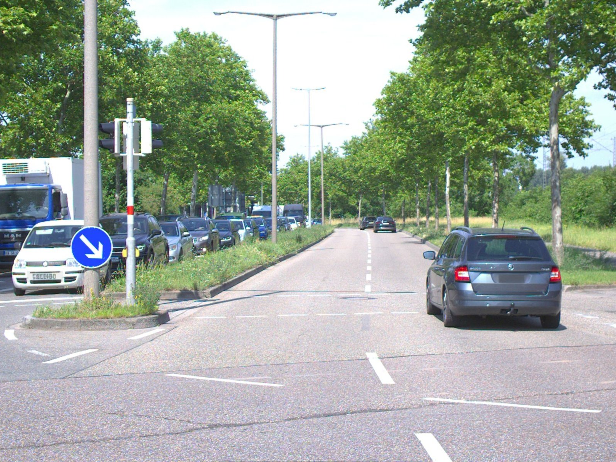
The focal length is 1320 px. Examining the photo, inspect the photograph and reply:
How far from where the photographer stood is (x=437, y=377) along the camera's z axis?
13135mm

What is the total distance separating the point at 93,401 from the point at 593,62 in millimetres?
22462

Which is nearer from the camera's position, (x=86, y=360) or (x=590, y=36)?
(x=86, y=360)

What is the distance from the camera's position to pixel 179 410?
35.1ft

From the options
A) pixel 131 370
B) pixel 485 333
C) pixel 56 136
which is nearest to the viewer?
pixel 131 370

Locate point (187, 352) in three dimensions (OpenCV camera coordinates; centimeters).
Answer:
(-144, 143, 1567)

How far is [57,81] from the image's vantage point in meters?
52.4

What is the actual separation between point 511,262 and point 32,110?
34.8 m

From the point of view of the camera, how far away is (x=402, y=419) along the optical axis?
10.2 metres

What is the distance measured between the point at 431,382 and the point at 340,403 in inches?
71.9

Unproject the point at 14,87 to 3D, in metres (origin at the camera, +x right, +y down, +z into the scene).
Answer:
(-9.71, -4.71, 43.45)

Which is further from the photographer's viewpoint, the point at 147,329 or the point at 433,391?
the point at 147,329

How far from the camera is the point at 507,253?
1804 cm

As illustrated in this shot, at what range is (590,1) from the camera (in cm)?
3103

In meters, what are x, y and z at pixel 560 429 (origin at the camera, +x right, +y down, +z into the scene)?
(1.87, 1.45, 9.76)

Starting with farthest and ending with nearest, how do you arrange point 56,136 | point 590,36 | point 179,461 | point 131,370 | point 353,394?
1. point 56,136
2. point 590,36
3. point 131,370
4. point 353,394
5. point 179,461

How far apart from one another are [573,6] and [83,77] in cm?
2628

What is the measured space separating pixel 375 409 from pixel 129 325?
26.0 ft

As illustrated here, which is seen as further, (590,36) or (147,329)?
(590,36)

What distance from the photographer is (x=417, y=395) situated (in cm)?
1163

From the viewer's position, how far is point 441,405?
1111cm

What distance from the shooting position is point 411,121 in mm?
68586

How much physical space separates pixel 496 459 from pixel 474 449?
1.46 ft
